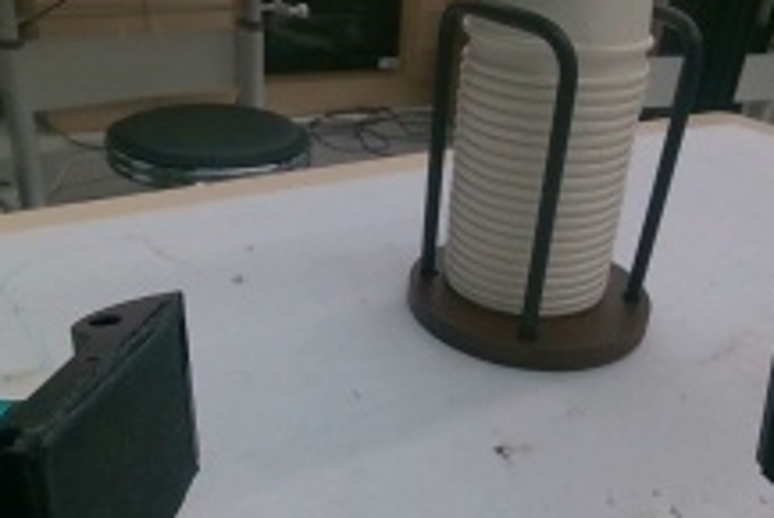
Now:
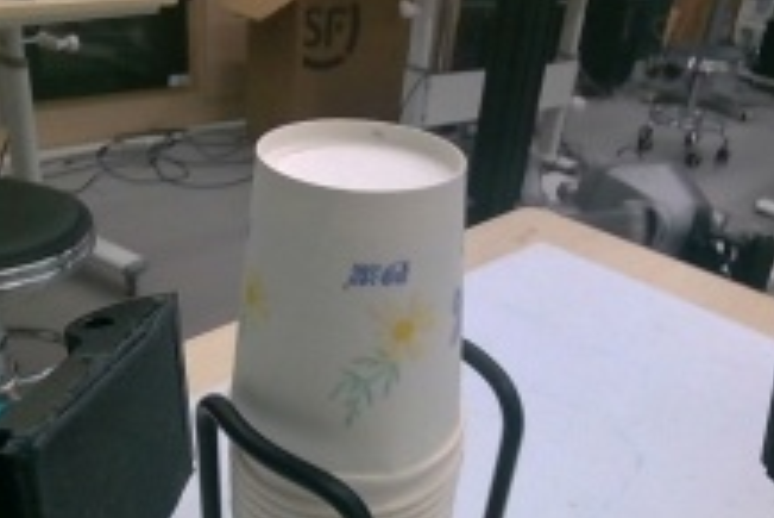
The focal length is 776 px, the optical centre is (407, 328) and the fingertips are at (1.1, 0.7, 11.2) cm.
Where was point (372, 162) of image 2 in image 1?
out of view
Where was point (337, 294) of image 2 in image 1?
out of view
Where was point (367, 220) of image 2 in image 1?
out of view
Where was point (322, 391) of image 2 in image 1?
out of view
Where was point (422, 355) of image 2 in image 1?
out of view
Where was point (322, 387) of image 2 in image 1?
out of view
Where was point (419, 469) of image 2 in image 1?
[615, 50]
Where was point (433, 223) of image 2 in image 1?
out of view
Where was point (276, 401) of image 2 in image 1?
out of view
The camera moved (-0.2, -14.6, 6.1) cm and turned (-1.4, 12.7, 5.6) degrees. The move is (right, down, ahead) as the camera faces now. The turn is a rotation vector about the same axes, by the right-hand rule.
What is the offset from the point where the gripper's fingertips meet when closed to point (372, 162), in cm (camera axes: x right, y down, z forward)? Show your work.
Match in image 1: out of view, so can't triangulate
Depth by eye ≈ 19.0 cm
Right of the camera = (x - centre x) * depth / focal length = (372 - 407) * 19.0 / 776 = -0.9 cm
Down from the camera = (y - centre y) * depth / focal length = (162 - 328) * 19.0 / 776 = -4.1 cm
From the fingertips = (right, down, depth) - fingertips = (-0.9, -4.1, 19.0) - (1.1, 0.7, 11.2) = (-2.0, -4.8, 7.8) cm
Between the fingers? no
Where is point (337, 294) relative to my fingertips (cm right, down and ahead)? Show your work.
Match in image 1: out of view, so can't triangulate
Depth by eye ≈ 18.5 cm
Right of the camera = (x - centre x) * depth / focal length = (337 - 407) * 18.5 / 776 = -1.7 cm
Down from the camera = (y - centre y) * depth / focal length = (294 - 328) * 18.5 / 776 = -0.8 cm
From the fingertips = (right, down, depth) - fingertips = (-1.7, -0.8, 18.5) - (1.1, 0.7, 11.2) = (-2.8, -1.5, 7.3) cm
Between the fingers? no
